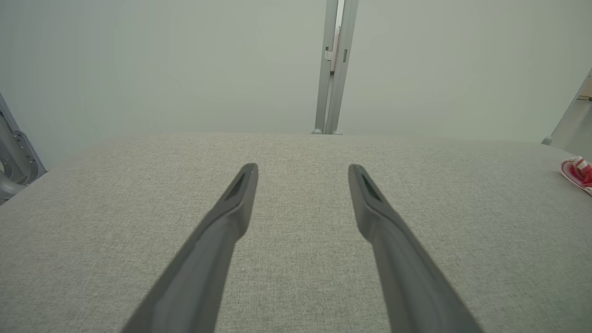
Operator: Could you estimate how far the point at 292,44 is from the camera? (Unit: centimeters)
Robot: 65.1 centimeters
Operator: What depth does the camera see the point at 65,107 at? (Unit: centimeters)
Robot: 68.0 centimeters
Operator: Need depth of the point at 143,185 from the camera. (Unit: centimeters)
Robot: 29.3 centimeters
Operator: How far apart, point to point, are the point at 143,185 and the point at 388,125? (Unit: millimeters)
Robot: 742 millimeters
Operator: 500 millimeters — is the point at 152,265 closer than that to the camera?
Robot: Yes
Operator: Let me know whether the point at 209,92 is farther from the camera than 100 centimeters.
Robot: No
